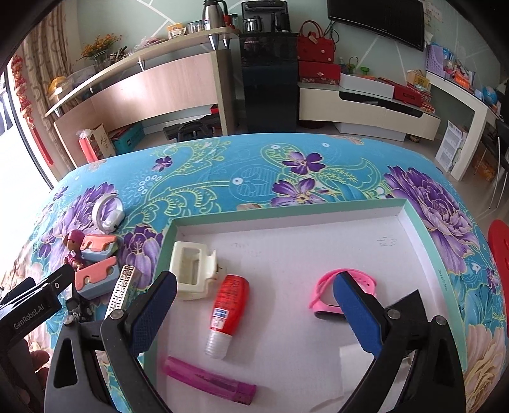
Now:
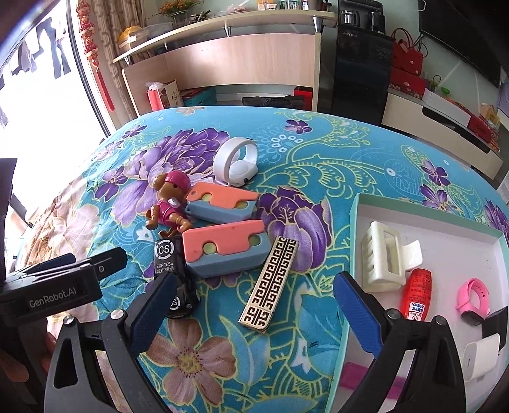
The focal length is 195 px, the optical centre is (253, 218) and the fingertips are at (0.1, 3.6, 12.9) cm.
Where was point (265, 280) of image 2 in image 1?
[114, 297]
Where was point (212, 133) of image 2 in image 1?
[105, 187]
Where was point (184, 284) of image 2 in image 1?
[79, 305]
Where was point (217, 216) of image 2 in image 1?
[95, 258]
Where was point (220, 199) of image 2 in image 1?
[95, 245]
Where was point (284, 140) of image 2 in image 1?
[148, 181]
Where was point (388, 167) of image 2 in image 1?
[236, 176]
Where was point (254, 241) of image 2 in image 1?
[110, 271]
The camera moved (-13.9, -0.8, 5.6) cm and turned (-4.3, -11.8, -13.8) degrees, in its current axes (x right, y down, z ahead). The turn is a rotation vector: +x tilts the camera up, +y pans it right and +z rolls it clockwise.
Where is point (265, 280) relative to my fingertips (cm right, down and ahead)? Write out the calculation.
In image 1: (114, 297)
Lens distortion: too large to triangulate
Depth by eye ≈ 14.1 cm
Right of the camera ≈ 0.9 cm
Down from the camera ≈ 4.7 cm
Offset = (right, down, depth) - fingertips = (0.9, 4.7, 14.1) - (0.1, 3.6, 12.9) = (0.8, 1.1, 1.2) cm
Would the fingertips close on that exact spot? maybe
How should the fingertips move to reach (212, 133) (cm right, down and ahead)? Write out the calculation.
In image 1: (105, 187)
Lens distortion: too large to triangulate
Depth by eye ≈ 30.1 cm
Right of the camera ≈ -6.9 cm
Down from the camera ≈ -14.3 cm
Offset = (right, down, depth) - fingertips = (-6.9, -14.3, 30.1) - (0.1, 3.6, 12.9) = (-7.0, -17.9, 17.2) cm
Would the fingertips close on that exact spot? no
